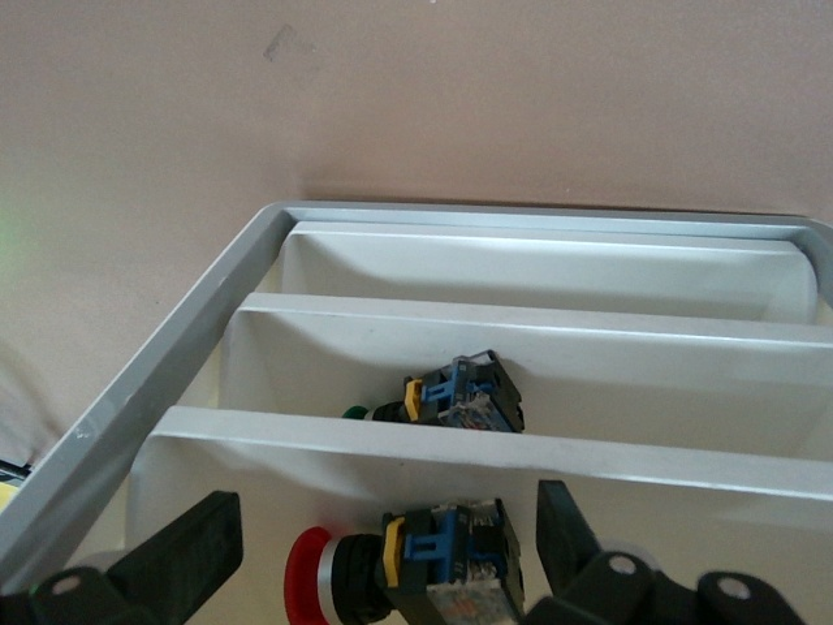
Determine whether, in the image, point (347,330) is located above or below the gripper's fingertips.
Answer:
Point (347,330) appears above the gripper's fingertips in the image.
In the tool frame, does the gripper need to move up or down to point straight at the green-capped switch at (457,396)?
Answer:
Move the gripper up.
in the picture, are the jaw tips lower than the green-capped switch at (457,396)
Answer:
Yes.
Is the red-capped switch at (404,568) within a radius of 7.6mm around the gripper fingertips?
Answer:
no
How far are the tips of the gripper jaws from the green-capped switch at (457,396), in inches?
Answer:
It's 2.2in.
